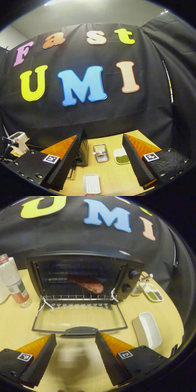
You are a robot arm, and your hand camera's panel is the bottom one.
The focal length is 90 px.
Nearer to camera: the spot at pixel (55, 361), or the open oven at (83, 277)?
The spot at pixel (55, 361)

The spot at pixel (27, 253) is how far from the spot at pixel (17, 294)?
401 millimeters

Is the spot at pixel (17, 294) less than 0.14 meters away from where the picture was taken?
No

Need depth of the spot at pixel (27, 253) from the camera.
362 millimeters

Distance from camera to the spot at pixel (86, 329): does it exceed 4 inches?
Yes

